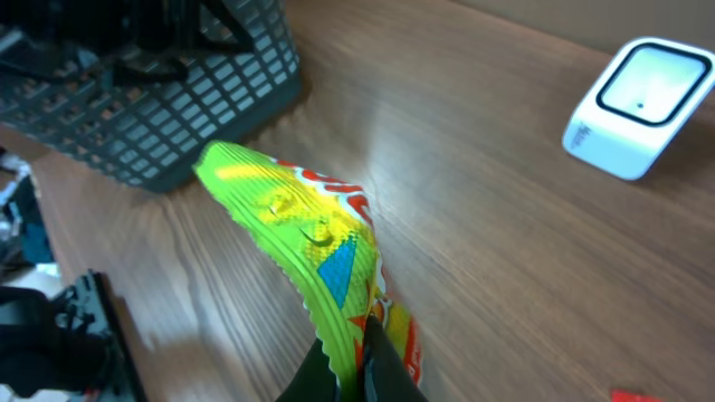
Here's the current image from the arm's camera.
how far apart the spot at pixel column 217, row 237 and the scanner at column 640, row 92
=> 0.535 m
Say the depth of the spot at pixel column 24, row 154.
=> 0.731 m
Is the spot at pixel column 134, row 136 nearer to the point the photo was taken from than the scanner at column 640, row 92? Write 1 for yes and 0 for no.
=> 0
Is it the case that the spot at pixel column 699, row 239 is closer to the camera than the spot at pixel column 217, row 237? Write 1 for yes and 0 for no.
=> 1
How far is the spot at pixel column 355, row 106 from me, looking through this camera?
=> 0.574 m
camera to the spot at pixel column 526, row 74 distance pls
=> 0.515 m
